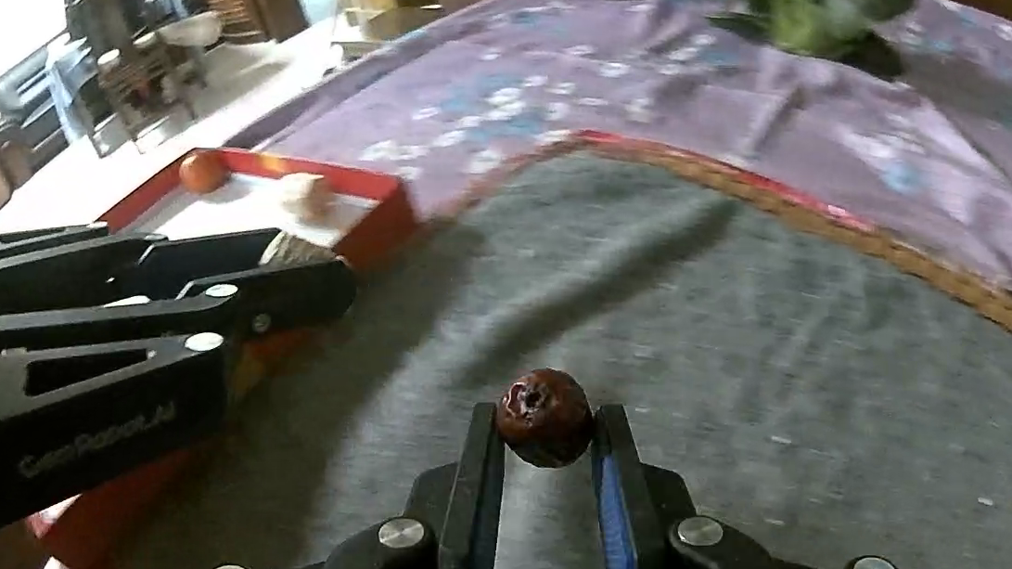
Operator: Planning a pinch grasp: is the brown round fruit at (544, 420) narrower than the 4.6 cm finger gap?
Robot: yep
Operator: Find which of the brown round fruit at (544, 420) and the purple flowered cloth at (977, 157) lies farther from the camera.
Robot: the purple flowered cloth
